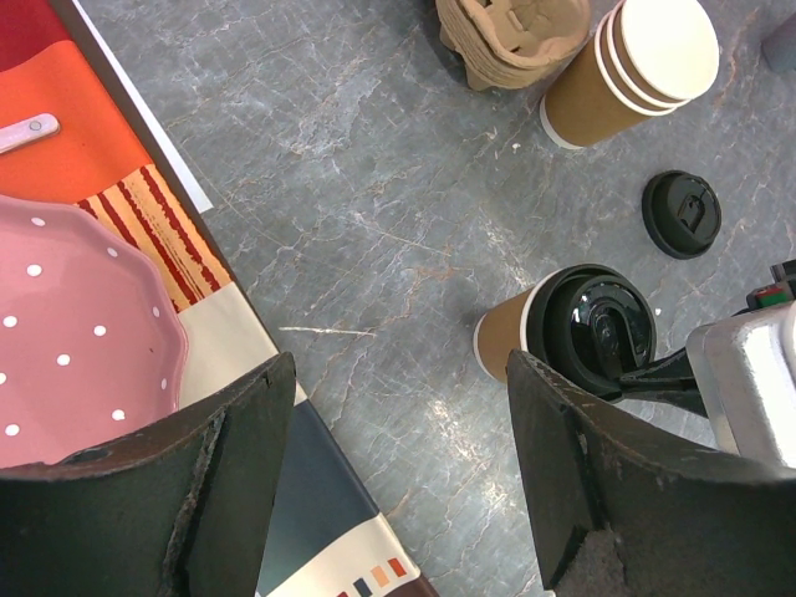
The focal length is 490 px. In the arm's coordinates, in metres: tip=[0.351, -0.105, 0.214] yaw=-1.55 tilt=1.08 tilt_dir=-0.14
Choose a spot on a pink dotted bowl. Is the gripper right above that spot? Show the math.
Pink dotted bowl: pixel (92, 335)
Going straight down, the gripper lands at: (317, 377)
Gap right in the image ≈ -0.138 m
Gap up in the image ≈ 0.024 m
Image right, in the arm's axes = (cos(yaw), sin(yaw)) = (cos(-1.55), sin(-1.55)) = (0.021, -1.000)
Image up, in the arm's axes = (-sin(yaw), cos(yaw)) = (1.000, 0.021)
Move = gap right × image right + gap up × image up = -0.138 × (0.021, -1.000) + 0.024 × (1.000, 0.021) = (0.021, 0.139) m
Target = tip + move = (0.351, -0.105) + (0.021, 0.139) = (0.372, 0.034) m
Length of the move = √(0.021² + 0.139²) = 0.141 m
Lined up (within 0.02 m)? 0.141 ≥ 0.02, so no
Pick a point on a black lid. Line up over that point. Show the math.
Black lid: pixel (680, 208)
Going straight down, the gripper lands at: (317, 377)
Gap right in the image ≈ 0.332 m
Gap up in the image ≈ 0.158 m
Image right, in the arm's axes = (cos(yaw), sin(yaw)) = (cos(-1.55), sin(-1.55)) = (0.021, -1.000)
Image up, in the arm's axes = (-sin(yaw), cos(yaw)) = (1.000, 0.021)
Move = gap right × image right + gap up × image up = 0.332 × (0.021, -1.000) + 0.158 × (1.000, 0.021) = (0.165, -0.329) m
Target = tip + move = (0.351, -0.105) + (0.165, -0.329) = (0.516, -0.434) m
Length of the move = √(0.165² + (-0.329)²) = 0.368 m
Already lined up (within 0.02 m)? 0.368 ≥ 0.02, so no
